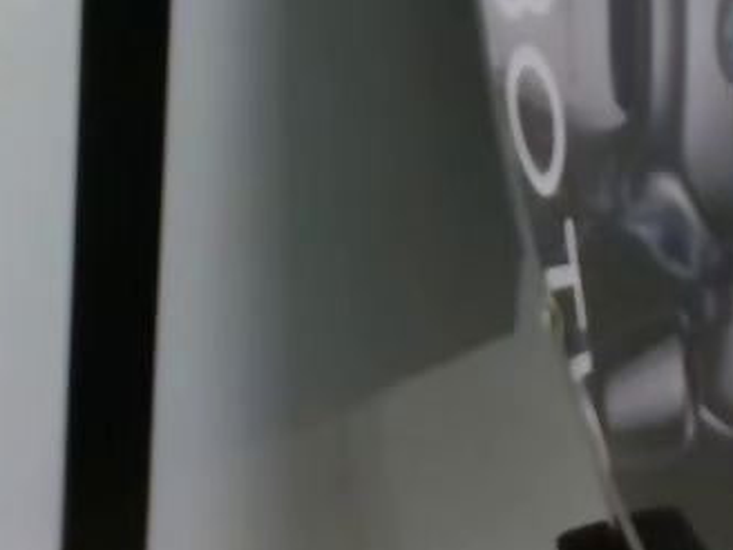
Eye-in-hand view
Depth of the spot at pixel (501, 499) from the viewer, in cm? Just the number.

25.1

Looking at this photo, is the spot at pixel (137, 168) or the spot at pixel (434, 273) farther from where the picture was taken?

spot at pixel (434, 273)

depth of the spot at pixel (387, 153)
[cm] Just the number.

21.4

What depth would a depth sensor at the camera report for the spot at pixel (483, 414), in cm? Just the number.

24.4

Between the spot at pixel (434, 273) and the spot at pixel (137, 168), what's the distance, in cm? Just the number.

6.8

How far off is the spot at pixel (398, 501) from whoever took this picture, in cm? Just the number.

22.6

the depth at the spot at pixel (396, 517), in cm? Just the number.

22.6

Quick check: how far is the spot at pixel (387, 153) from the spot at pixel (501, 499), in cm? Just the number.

7.5

